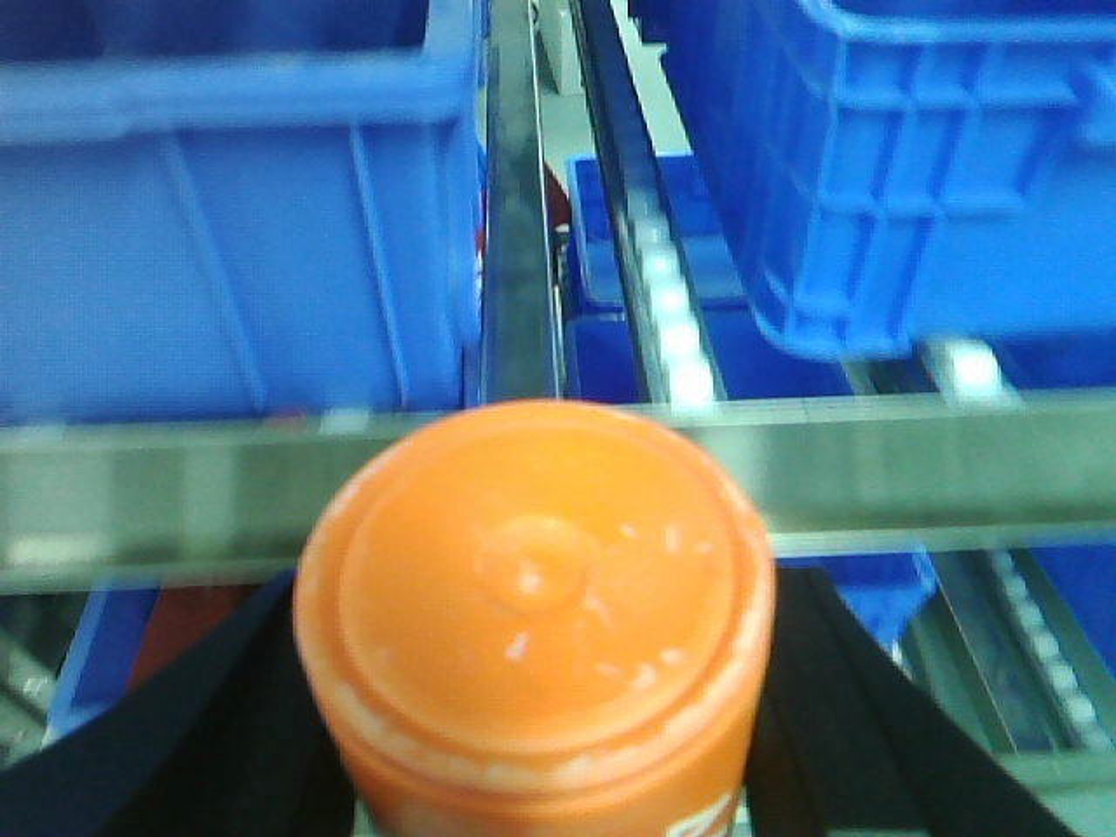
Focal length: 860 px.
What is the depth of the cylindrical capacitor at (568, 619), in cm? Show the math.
True size: about 4.8 cm
Opposite edges: (293, 619), (773, 619)
Apparent size = 773 - 293 = 480 px
Distance = focal length * true size / apparent size = 860 * 4.8 / 480 = 8.6 cm
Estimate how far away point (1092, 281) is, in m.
0.419
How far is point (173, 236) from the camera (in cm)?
33.2
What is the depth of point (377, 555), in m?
0.087
